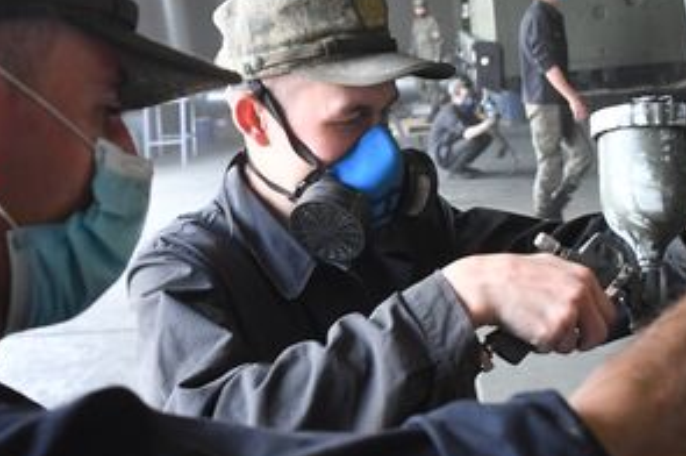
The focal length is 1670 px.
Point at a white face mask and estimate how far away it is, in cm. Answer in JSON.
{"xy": [77, 238], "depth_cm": 106.0}
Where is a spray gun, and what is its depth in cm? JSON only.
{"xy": [633, 205], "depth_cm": 119.0}
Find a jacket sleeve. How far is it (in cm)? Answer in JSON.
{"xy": [301, 373], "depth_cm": 126.0}
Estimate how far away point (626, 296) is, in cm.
125.4
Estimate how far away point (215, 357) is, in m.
1.330
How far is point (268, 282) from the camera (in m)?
1.514
